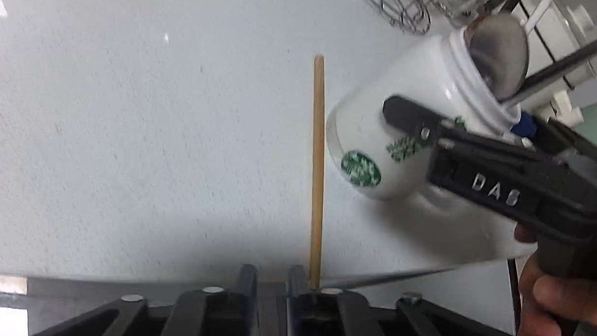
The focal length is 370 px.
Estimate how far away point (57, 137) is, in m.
0.174
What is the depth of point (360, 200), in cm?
27.3
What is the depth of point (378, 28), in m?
0.377
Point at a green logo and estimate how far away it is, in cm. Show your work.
Location: (358, 167)
Edges: (347, 152), (373, 186)
Apparent size = √((373 − 347)² + (186 − 152)²) = 43 px
Actual size ≈ 3.1 cm
Distance from the camera = focal length × actual size ÷ apparent size = 370 × 3.1 ÷ 43 = 26.7 cm
